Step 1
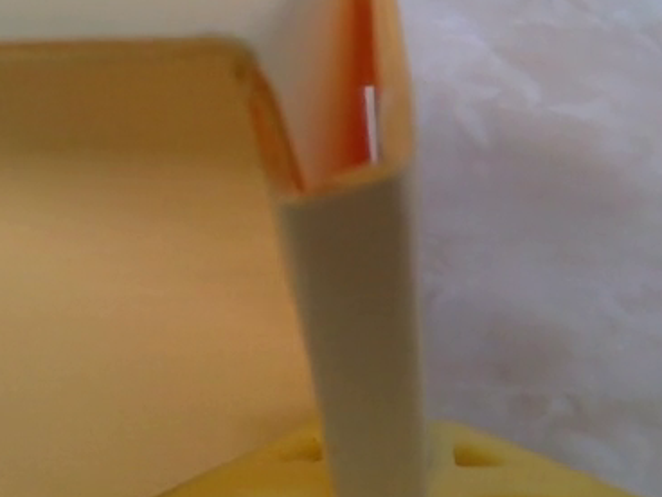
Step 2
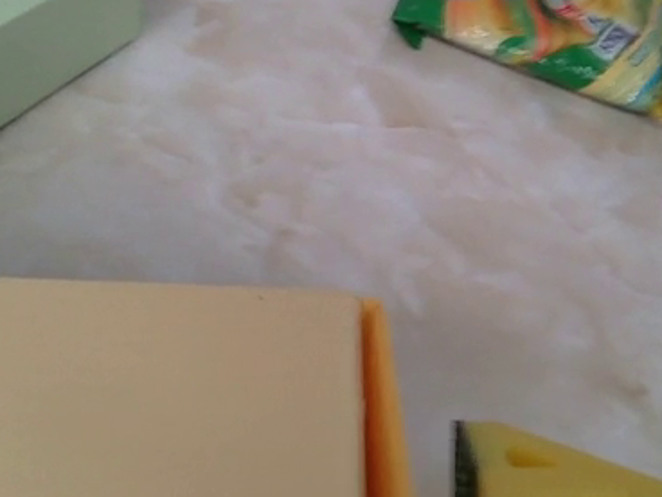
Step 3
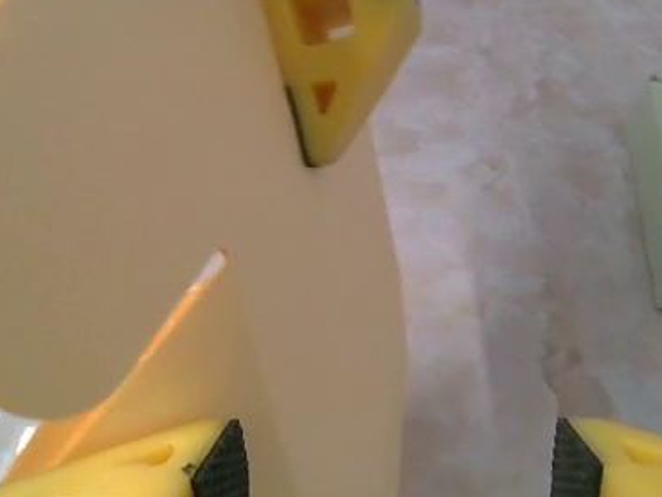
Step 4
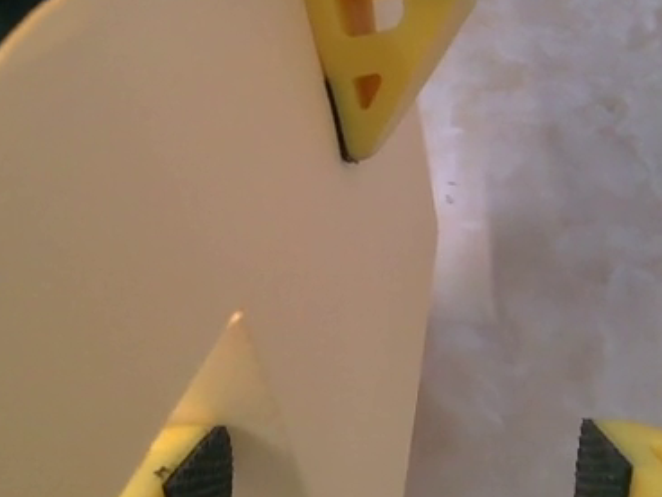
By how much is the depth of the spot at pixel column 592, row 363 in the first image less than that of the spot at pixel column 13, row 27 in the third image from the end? 55mm
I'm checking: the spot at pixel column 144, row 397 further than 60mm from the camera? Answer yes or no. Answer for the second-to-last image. yes
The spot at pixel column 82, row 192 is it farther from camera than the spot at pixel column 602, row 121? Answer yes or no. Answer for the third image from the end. no
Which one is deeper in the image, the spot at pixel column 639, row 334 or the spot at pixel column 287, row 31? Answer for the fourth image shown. the spot at pixel column 639, row 334
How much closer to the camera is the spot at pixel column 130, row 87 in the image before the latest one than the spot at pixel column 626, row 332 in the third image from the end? 185mm
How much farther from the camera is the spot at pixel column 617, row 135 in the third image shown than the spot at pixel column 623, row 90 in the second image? 102mm
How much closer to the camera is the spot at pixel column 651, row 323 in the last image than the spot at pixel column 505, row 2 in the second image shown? 53mm
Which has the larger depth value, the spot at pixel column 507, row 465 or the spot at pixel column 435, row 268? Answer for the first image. the spot at pixel column 435, row 268
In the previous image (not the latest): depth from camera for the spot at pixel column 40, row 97 approximately 62mm
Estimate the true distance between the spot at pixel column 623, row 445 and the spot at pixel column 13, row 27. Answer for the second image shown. approximately 241mm
